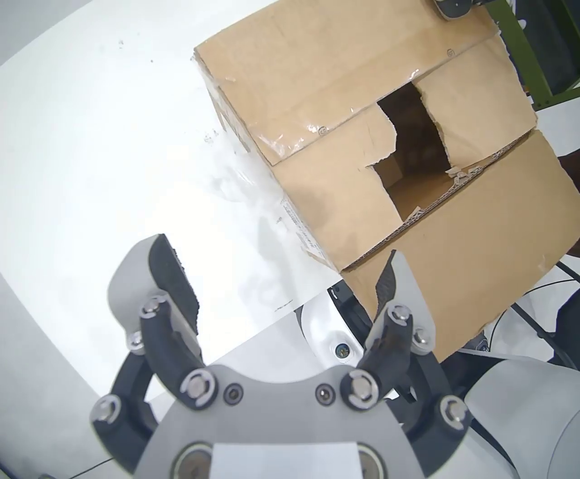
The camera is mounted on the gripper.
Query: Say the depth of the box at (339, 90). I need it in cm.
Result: About 19 cm.
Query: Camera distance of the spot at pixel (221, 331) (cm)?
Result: About 37 cm.
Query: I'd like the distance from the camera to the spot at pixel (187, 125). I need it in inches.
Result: About 13 in.
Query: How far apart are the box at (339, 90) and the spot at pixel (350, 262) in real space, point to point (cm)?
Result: About 16 cm.
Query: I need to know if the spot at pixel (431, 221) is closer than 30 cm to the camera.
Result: Yes.
